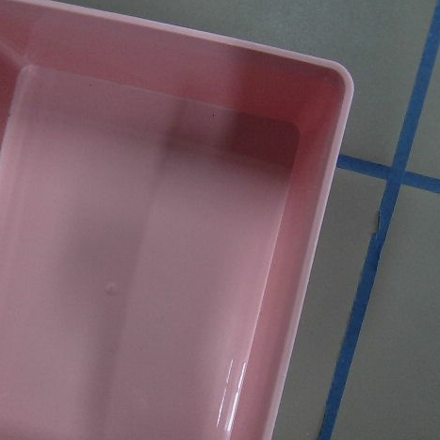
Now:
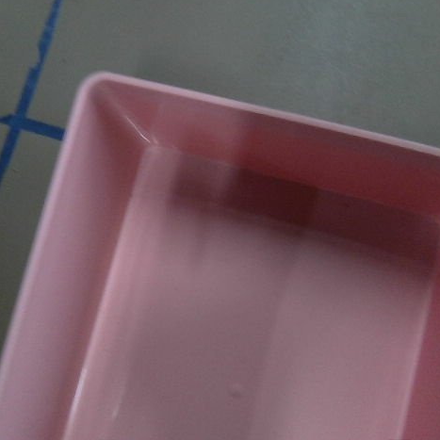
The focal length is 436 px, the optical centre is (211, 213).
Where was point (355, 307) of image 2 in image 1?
[221, 210]
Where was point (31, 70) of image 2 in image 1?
out of view
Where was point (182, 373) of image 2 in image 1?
[65, 279]
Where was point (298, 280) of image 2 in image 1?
[169, 188]
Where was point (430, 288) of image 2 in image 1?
[287, 188]
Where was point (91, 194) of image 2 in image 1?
out of view
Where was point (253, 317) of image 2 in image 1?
[129, 224]
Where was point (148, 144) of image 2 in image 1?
[20, 63]
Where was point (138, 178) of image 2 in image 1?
[14, 97]
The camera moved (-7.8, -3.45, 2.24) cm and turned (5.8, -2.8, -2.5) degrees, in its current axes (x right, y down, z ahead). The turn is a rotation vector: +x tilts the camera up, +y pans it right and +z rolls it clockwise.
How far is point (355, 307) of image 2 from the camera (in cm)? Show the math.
In image 1: (221, 210)
Lens distortion: small
Without the rotation = (221, 210) rotated by (-5.8, 2.8, 2.5) degrees = (242, 255)
Parallax in x = 242 − 355 = -113 px
Pixels from centre = 242 − 211 = 31 px
Depth = (focal length × move right − pixels from centre × move ahead) ÷ parallax = (436 × (-7.8) − 31 × 2.24) ÷ (-113) = (-3400.8 − 69.44) ÷ (-113) = -3470.24 ÷ (-113) = 30.7 cm
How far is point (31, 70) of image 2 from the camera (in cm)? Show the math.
In image 1: out of view, so can't triangulate
Depth ≈ 35.4 cm
